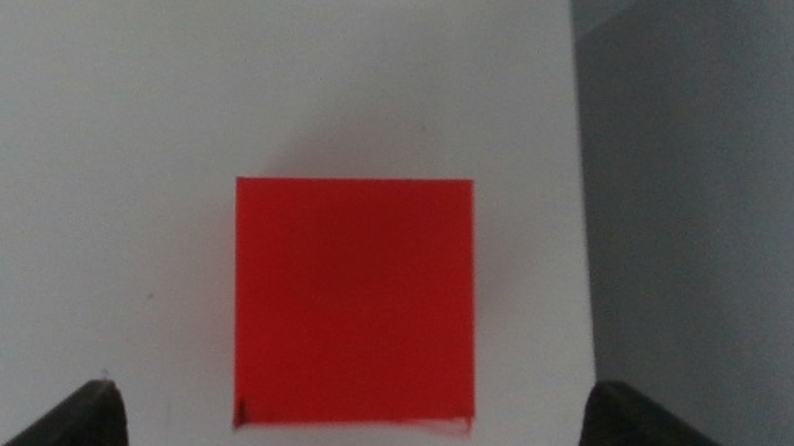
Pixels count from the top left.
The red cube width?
2.0 in.
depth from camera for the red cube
6.1 in.
